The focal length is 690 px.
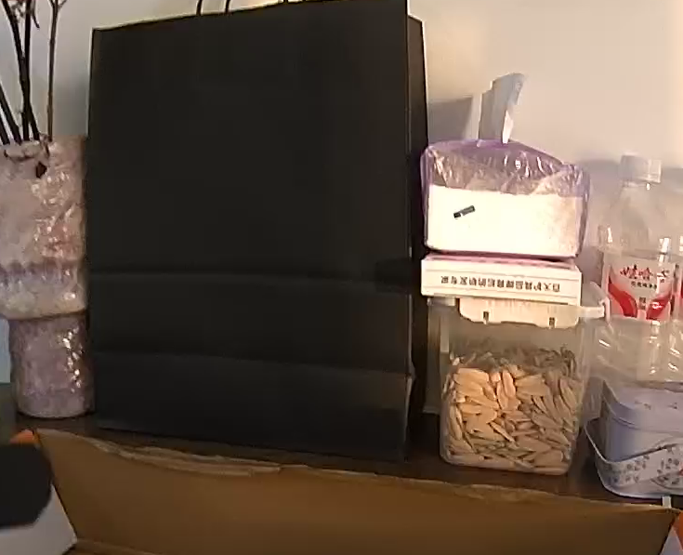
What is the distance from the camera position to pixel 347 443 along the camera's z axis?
0.485 meters

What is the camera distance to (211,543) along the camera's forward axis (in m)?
0.318

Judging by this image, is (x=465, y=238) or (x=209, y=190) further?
(x=209, y=190)

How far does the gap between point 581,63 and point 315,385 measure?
0.337 metres

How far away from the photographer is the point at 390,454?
1.564 ft

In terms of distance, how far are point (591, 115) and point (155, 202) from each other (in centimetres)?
34.8

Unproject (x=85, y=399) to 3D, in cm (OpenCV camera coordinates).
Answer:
(-22.1, 10.0, 56.3)

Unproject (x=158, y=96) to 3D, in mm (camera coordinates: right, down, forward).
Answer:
(-132, -140, 496)

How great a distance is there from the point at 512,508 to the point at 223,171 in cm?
31.5

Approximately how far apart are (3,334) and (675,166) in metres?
0.626

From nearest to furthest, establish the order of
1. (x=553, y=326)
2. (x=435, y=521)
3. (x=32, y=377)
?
(x=435, y=521) < (x=553, y=326) < (x=32, y=377)

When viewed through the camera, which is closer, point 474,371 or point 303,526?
point 303,526

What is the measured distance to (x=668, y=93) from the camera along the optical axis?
513mm

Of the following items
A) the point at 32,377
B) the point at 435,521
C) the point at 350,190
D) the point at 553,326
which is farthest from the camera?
the point at 32,377

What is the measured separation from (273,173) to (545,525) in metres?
0.301

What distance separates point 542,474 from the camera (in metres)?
0.457

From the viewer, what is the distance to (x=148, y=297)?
51.5 centimetres

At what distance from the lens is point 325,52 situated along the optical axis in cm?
45.7

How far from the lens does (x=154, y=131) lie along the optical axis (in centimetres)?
49.9

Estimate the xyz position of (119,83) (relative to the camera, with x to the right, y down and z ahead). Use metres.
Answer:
(-0.164, -0.156, 0.501)

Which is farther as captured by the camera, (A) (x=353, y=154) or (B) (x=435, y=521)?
(A) (x=353, y=154)

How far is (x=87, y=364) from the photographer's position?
567 millimetres

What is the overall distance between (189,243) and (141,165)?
71 millimetres
